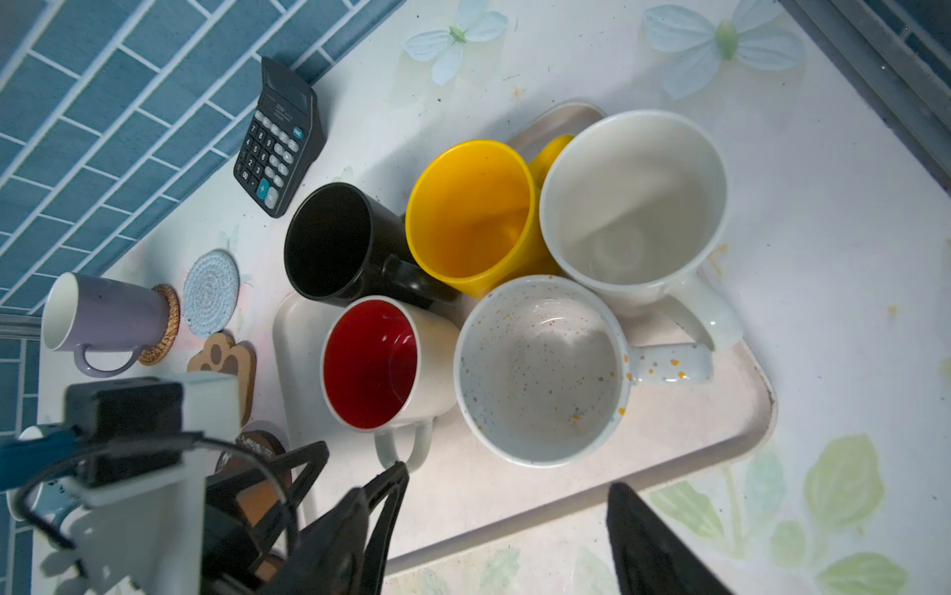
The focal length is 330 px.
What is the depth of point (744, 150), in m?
0.234
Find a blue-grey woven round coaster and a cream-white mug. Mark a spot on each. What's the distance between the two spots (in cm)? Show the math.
Blue-grey woven round coaster: pixel (209, 296), depth ~ 43.4 cm
Cream-white mug: pixel (606, 182), depth ~ 20.4 cm
Difference in the image plane ~ 43.4 cm
Depth difference = 43.4 - 20.4 = 23.0 cm
Straight-line distance = sqrt(difference in the image plane**2 + depth difference**2) = sqrt(43.4**2 + 23.0**2) = 49.1 cm
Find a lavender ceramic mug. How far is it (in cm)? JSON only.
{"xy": [100, 315], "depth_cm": 39.6}
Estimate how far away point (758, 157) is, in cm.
23.0
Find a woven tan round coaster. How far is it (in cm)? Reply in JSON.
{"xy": [150, 358], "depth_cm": 46.7}
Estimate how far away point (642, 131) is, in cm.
16.7
